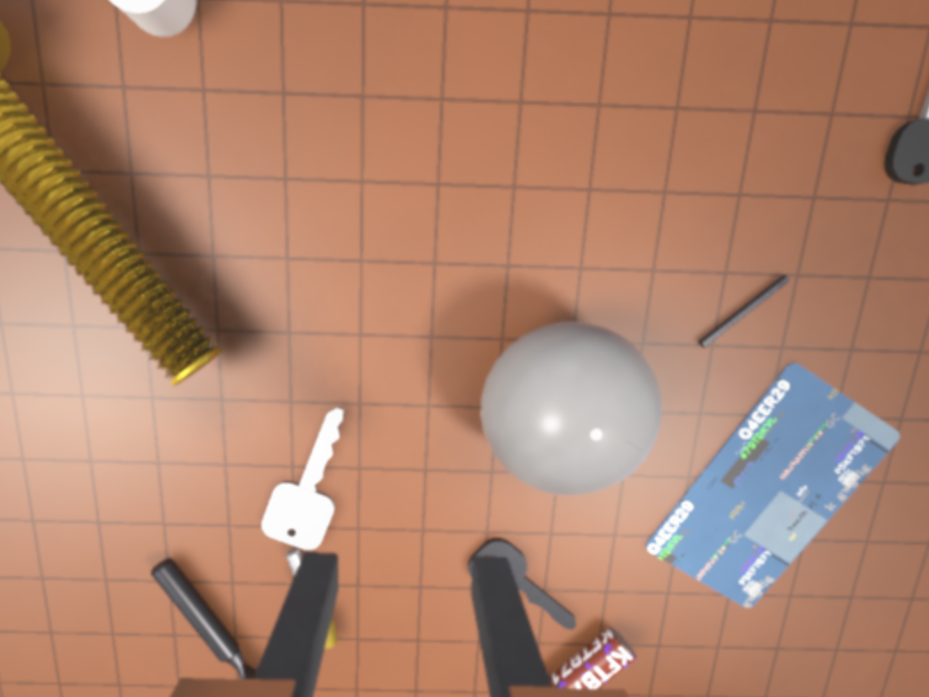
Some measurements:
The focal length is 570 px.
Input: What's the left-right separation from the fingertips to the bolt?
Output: Left by 4.2 inches.
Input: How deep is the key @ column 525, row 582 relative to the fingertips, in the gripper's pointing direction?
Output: 2.8 inches.
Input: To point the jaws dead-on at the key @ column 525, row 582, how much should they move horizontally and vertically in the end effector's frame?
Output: Right by 1.8 inches, down by 1.7 inches.
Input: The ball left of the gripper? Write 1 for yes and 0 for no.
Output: 0
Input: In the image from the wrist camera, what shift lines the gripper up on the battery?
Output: Right by 2.9 inches, down by 2.9 inches.
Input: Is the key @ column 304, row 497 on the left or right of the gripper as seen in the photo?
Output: Left.
